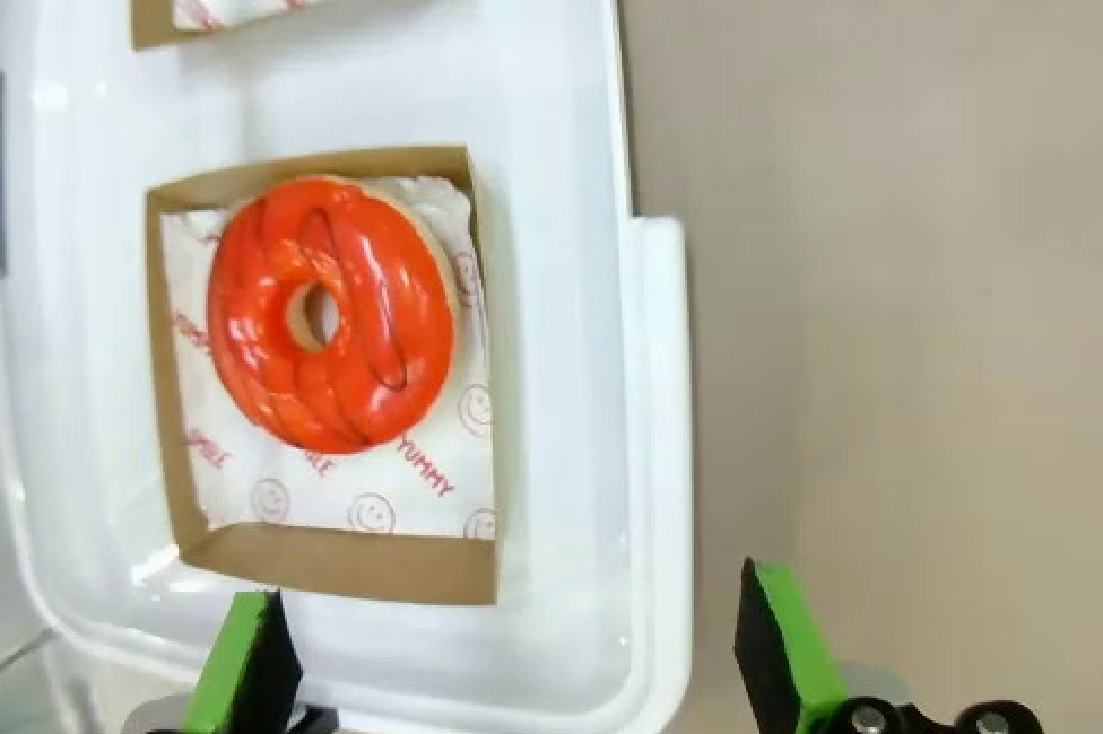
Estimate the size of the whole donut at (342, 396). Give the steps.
Real span ≈ 8.8 cm
Opposite edges: (331, 177), (331, 452)
Span in pixels = 452 − 177 = 275 px
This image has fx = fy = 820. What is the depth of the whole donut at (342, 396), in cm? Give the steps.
Distance = focal length × real span / span in pixels = 820 × 8.8 / 275 = 26.2 cm
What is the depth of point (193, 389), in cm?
30.2
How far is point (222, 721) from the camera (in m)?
0.101
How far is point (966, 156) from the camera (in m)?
0.210
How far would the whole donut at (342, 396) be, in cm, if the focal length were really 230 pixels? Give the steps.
Distance = focal length × real span / span in pixels = 230 × 8.8 / 275 = 7.4 cm
